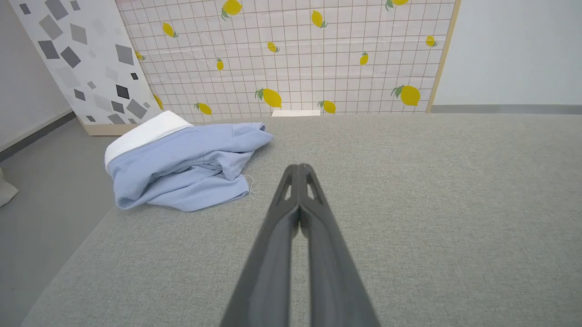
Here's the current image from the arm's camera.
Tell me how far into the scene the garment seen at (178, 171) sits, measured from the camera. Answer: About 30.8 cm from the camera.
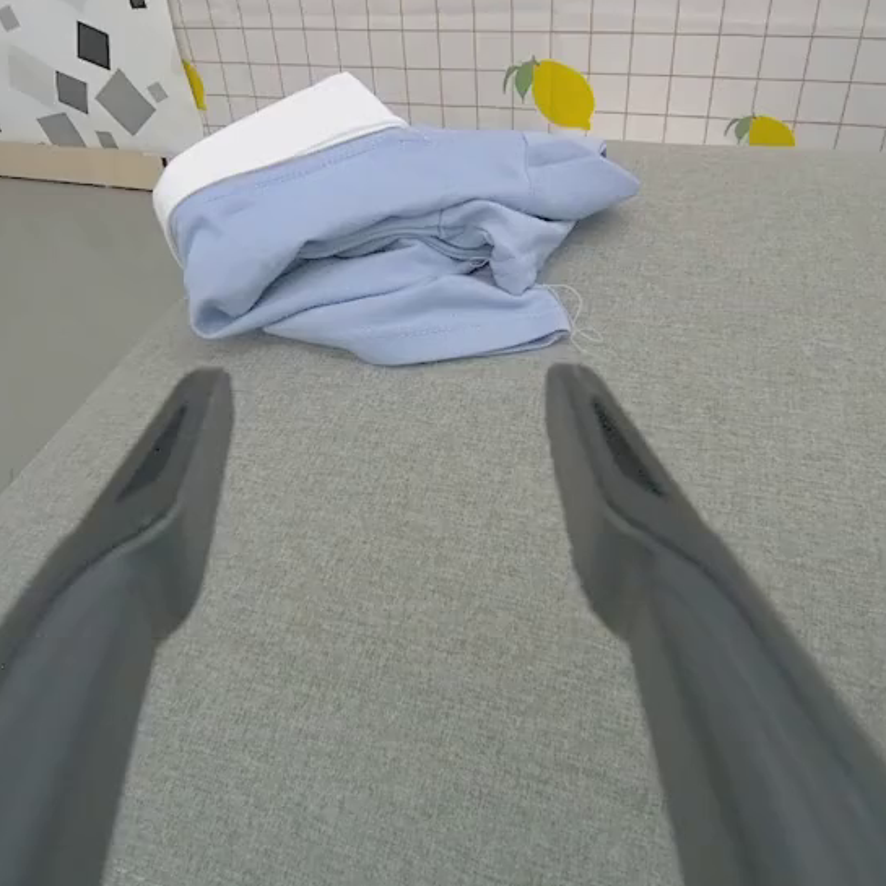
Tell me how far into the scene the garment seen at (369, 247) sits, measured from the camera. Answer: About 38.9 cm from the camera.
